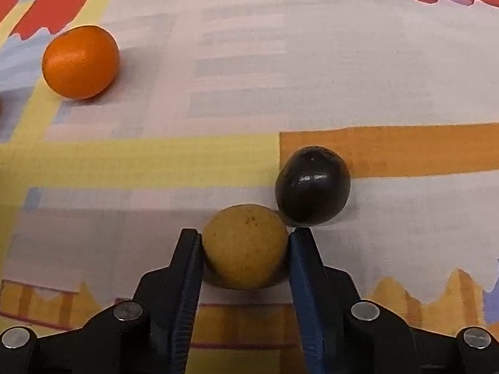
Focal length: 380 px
Input: Does the dark round fruit near 313,184 stretch wider than 5.1 centimeters?
(a) No
(b) Yes
Output: (a) No
Input: Range to the dark round fruit near 313,184?
(a) 24.9 centimeters
(b) 11.9 centimeters
Output: (b) 11.9 centimeters
